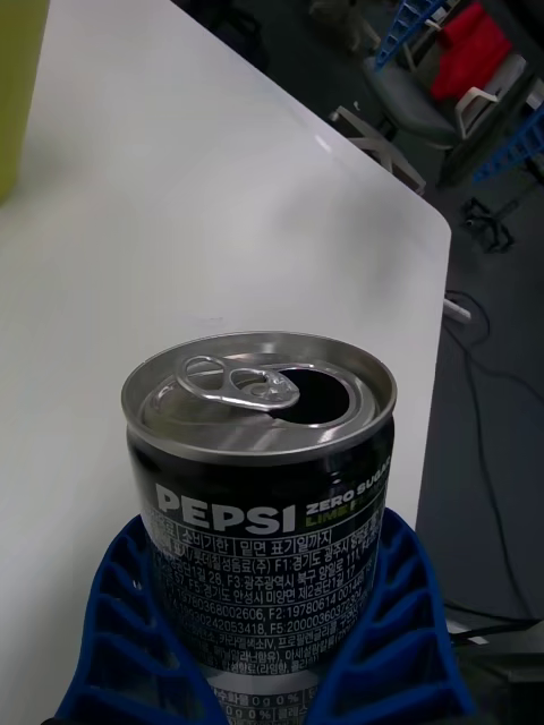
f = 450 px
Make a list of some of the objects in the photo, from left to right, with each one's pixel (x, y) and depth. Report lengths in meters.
- gray office chair: [406, 103], 2.175 m
- black cable: [451, 605], 1.449 m
- red cloth: [476, 47], 2.035 m
- black cable: [486, 370], 2.183 m

